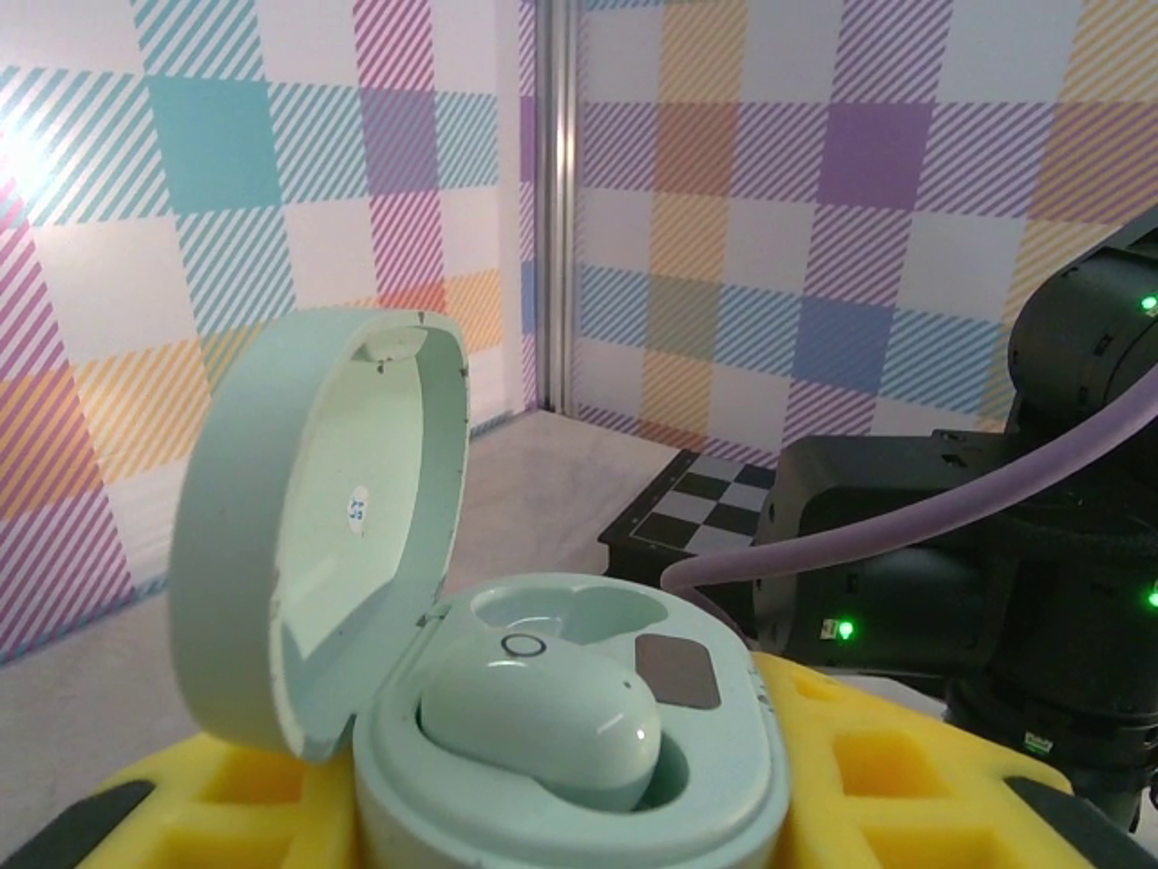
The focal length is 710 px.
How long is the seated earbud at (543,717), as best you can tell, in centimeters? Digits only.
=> 2.0
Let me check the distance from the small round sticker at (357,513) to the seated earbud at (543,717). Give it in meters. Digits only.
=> 0.039
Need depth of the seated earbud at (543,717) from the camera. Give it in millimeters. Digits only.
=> 57
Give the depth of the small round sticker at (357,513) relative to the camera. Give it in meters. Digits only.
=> 0.085
